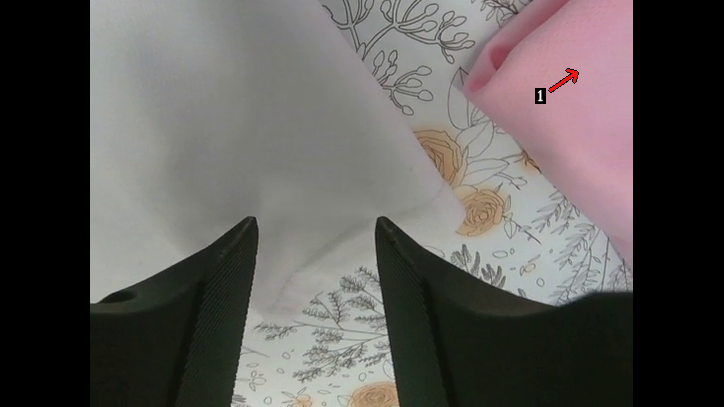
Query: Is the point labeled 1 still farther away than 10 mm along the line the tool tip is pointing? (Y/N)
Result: Y
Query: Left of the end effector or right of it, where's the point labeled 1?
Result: Right
